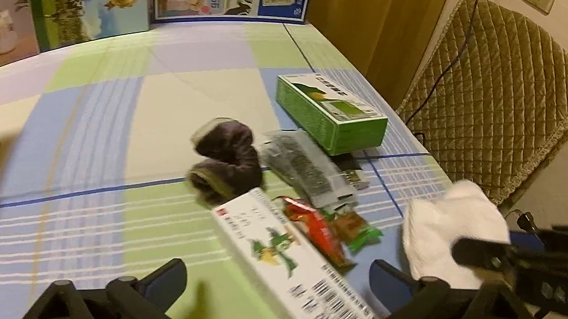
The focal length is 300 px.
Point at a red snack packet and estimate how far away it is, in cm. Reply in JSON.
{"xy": [319, 224], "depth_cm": 18.9}
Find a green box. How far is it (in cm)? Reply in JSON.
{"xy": [331, 113], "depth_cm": 23.9}
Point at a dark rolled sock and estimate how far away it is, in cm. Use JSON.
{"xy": [227, 165], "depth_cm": 20.5}
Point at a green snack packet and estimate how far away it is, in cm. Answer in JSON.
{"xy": [359, 232], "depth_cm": 20.9}
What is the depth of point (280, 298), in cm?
15.6
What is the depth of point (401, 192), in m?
0.262
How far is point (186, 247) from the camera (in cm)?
19.4
